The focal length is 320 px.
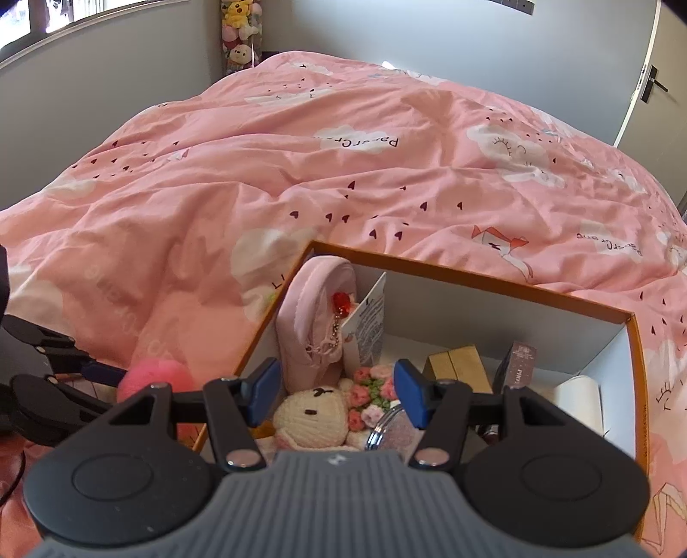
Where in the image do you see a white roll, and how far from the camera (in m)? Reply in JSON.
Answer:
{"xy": [577, 401], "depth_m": 0.210}

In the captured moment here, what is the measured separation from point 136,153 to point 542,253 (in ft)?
2.469

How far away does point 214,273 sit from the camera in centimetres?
33.8

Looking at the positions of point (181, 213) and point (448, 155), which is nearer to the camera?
point (181, 213)

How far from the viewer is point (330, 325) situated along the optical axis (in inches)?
9.64

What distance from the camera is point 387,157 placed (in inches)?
20.76

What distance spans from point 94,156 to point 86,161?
2.1cm

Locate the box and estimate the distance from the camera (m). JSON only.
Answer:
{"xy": [470, 278], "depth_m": 0.234}

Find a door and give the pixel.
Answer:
[652,81]

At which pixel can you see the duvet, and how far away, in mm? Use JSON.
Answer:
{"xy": [300, 171], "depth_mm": 481}

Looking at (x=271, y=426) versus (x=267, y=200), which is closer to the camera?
(x=271, y=426)

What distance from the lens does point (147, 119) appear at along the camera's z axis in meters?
0.568

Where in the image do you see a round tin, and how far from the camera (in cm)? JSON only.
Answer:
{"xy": [390, 427], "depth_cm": 18.4}

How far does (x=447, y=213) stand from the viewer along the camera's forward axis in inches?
17.27

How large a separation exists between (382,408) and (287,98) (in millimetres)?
717

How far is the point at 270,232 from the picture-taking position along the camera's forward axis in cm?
35.3

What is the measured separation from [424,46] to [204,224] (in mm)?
1873

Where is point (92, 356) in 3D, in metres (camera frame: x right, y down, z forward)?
(-0.247, 0.067, 0.250)

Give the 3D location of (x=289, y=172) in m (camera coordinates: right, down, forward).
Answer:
(-0.076, -0.181, 0.471)

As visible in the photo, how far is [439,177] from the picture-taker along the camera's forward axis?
1.563 ft

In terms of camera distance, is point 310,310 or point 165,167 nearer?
point 310,310

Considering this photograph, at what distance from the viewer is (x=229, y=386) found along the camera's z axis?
0.095m

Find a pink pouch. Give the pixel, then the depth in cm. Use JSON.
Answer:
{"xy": [317, 309], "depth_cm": 22.1}
